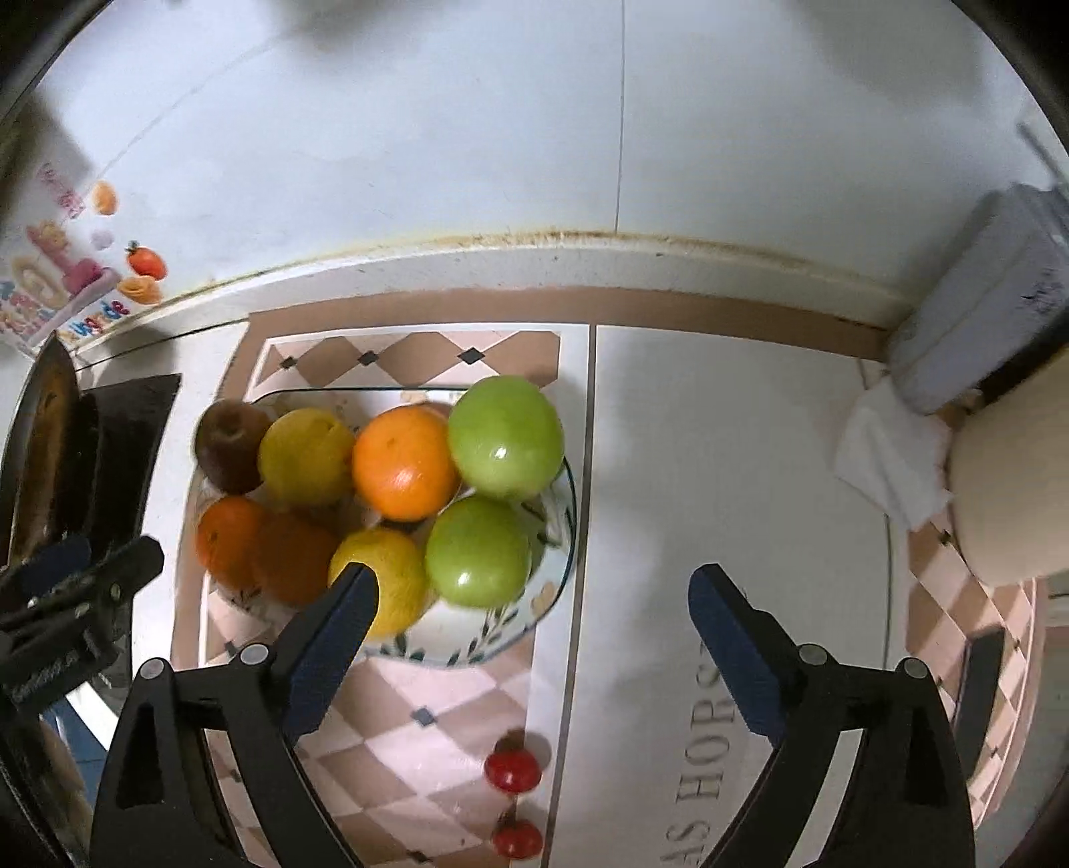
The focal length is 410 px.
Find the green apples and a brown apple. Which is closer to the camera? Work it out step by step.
Green apples: pixel (478, 551), depth ≈ 18.1 cm
Brown apple: pixel (228, 445), depth ≈ 20.8 cm
Comparison: 18.1 < 20.8
Closer to the camera: green apples
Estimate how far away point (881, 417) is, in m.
0.215
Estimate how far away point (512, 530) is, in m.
0.189
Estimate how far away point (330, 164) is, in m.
0.194
